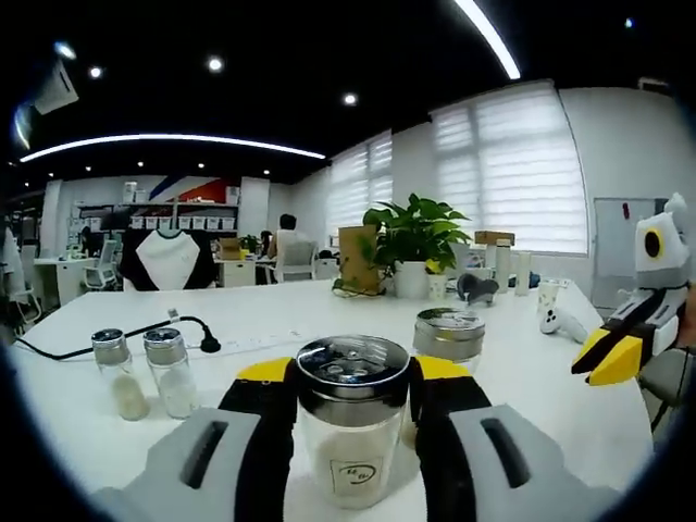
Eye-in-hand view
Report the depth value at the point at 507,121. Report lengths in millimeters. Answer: 1687
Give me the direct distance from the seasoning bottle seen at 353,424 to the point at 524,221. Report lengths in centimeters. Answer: 232.8
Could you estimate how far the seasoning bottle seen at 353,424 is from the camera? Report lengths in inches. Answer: 3.2
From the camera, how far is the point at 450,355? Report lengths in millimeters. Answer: 131
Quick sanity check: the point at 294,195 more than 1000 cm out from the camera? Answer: no
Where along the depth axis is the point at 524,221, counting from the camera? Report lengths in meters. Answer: 1.715
